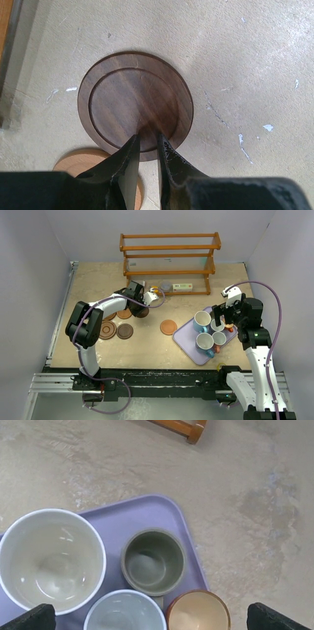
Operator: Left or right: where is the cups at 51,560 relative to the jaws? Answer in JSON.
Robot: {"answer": "left"}
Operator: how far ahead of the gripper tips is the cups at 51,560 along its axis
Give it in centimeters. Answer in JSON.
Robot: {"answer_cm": 12.5}
